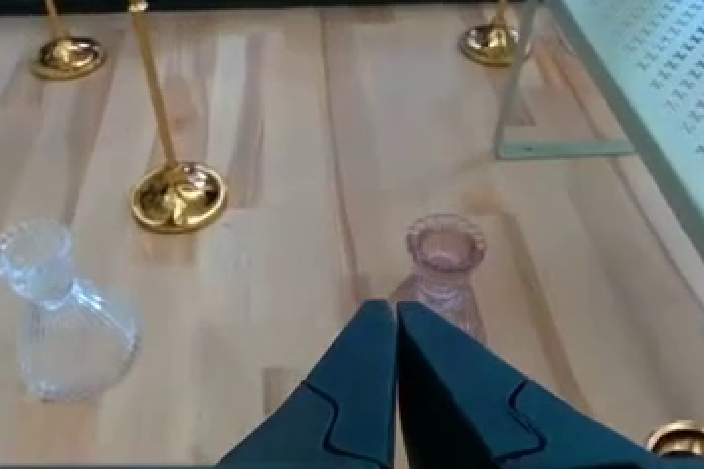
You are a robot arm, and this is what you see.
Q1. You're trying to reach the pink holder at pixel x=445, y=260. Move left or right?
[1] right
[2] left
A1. 1

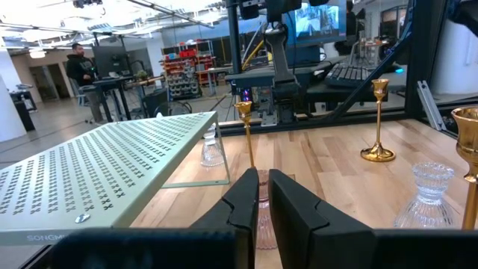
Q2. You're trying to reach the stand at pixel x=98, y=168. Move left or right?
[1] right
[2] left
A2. 2

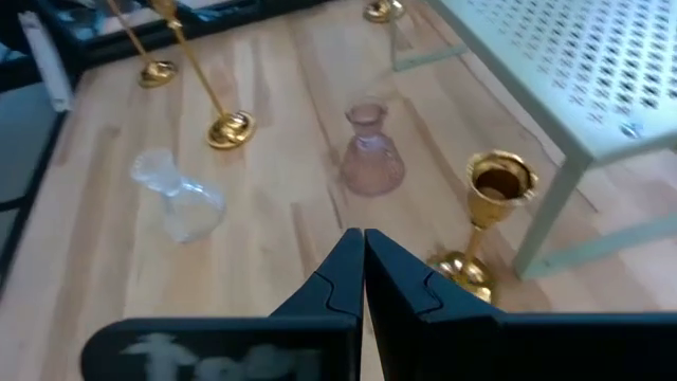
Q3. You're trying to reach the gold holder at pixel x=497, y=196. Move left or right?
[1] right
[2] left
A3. 1

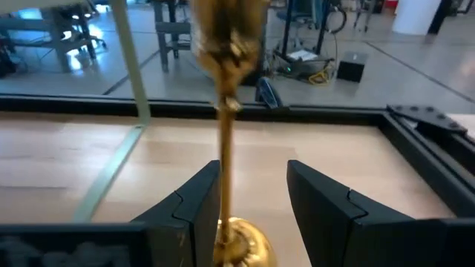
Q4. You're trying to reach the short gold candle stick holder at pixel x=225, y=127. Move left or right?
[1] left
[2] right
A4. 1

